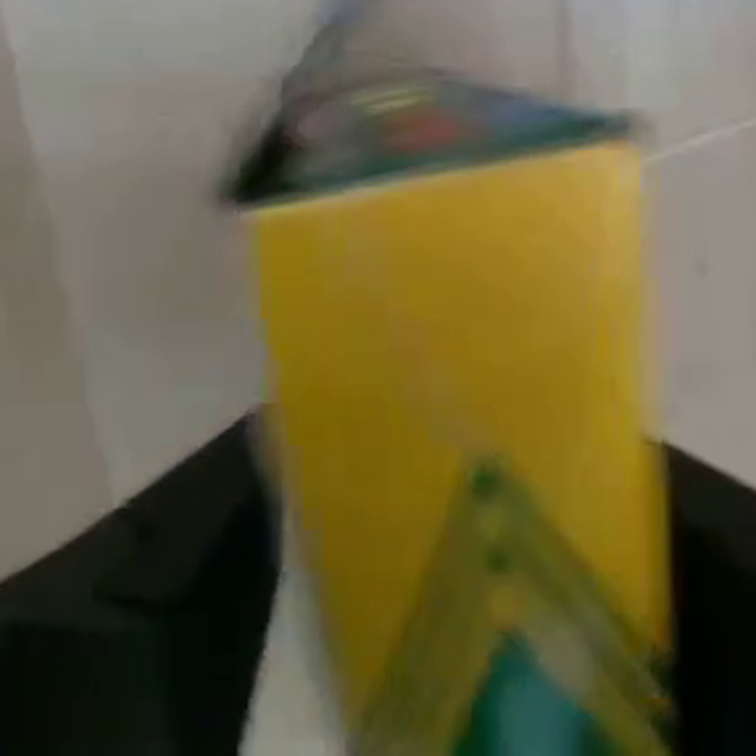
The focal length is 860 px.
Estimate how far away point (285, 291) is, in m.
0.068
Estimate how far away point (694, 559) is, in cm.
7.2
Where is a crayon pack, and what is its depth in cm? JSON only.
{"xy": [464, 378], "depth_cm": 6.8}
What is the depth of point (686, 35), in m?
0.125
